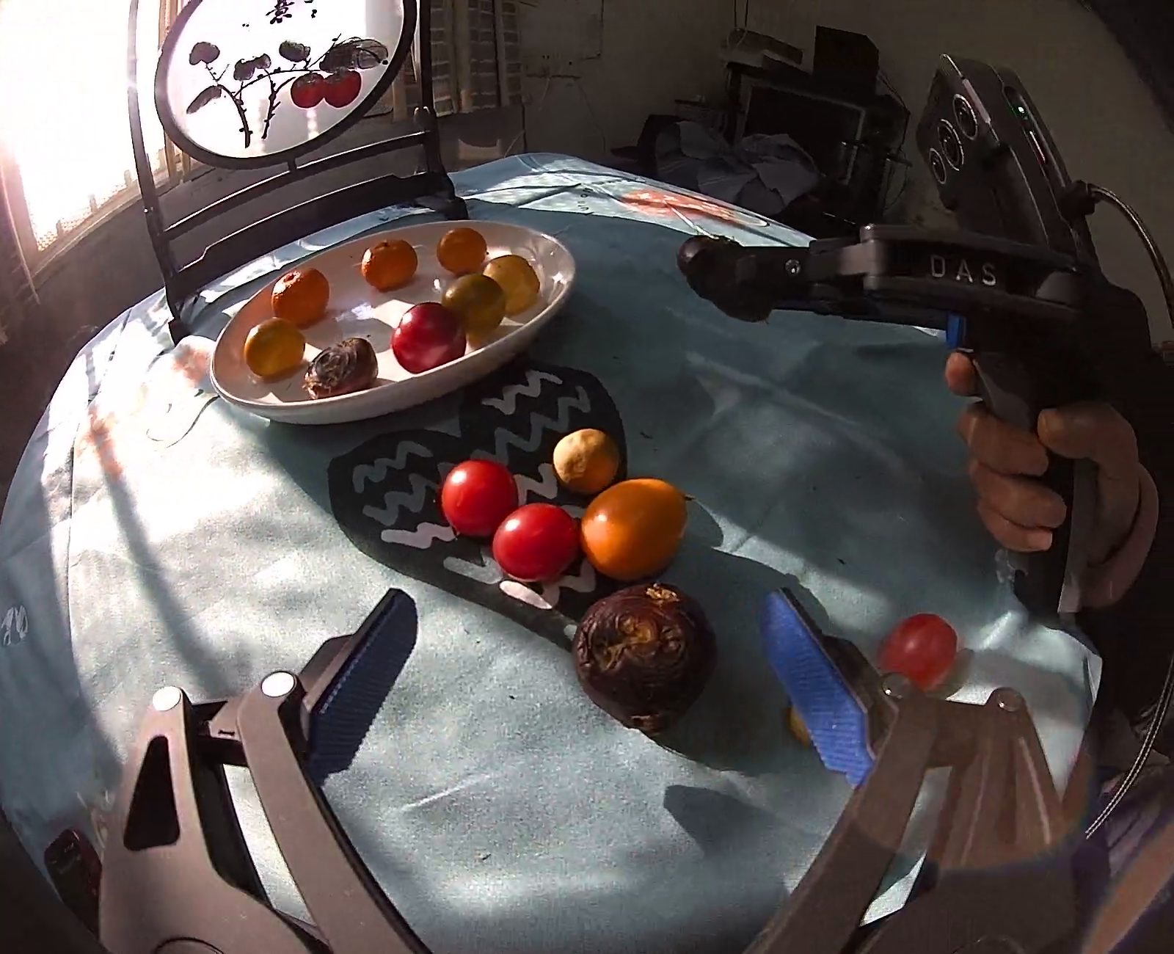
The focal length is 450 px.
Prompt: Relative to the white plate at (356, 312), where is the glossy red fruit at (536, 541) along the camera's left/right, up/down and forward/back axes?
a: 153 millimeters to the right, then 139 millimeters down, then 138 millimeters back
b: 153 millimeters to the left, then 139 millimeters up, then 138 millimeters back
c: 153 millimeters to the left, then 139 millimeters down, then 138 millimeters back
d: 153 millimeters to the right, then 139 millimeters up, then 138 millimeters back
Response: a

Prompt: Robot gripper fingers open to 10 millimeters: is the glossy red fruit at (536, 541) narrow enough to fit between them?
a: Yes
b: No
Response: b

